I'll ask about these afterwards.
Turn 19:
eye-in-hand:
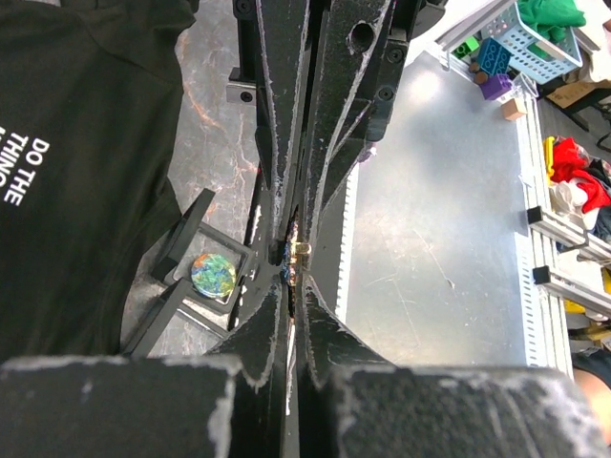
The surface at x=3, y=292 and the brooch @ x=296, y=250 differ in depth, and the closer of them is the brooch @ x=296, y=250.
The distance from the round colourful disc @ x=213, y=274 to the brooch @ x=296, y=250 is 26.0 cm.
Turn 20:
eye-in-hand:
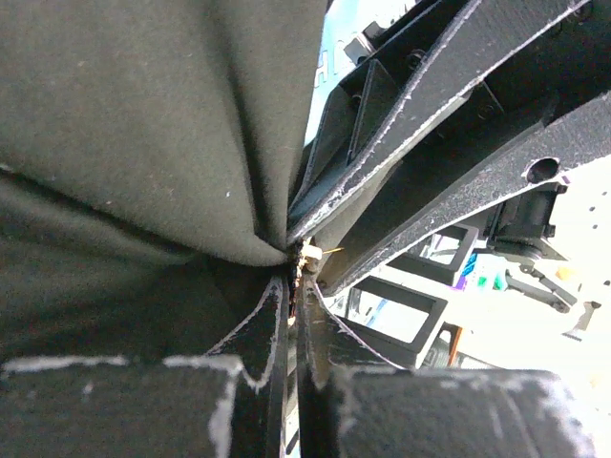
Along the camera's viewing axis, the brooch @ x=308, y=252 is 14.2 cm out.
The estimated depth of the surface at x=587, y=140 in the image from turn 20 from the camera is 11.9 cm.
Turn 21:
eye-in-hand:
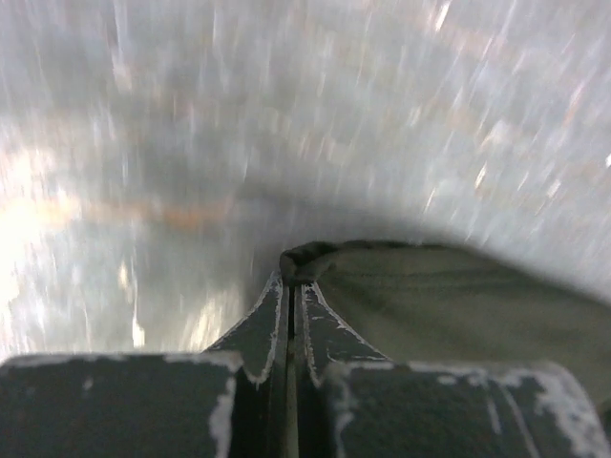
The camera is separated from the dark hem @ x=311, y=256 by 18.1 cm.
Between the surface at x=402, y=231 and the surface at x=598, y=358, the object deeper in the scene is the surface at x=598, y=358.
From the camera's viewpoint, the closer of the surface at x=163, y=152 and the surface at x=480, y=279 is the surface at x=163, y=152.
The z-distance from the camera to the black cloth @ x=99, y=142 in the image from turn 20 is 9.0 cm.
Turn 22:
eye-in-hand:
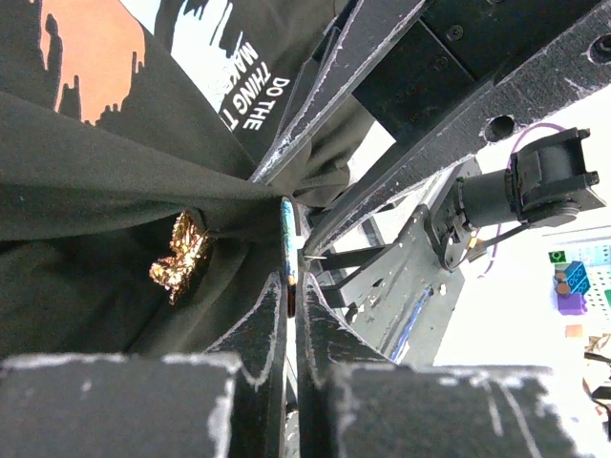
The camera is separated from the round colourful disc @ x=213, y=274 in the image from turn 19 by 38.4 cm.
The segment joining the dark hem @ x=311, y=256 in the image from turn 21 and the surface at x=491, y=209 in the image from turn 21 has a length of 10.6 cm.
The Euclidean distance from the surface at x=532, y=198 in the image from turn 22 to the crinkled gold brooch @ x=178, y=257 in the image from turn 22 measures 37.5 cm.
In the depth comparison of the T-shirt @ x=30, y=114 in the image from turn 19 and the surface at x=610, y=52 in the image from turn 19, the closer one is the T-shirt @ x=30, y=114 in the image from turn 19.
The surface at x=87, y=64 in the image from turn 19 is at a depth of 38.4 cm.
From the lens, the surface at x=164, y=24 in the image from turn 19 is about 41.4 cm away.
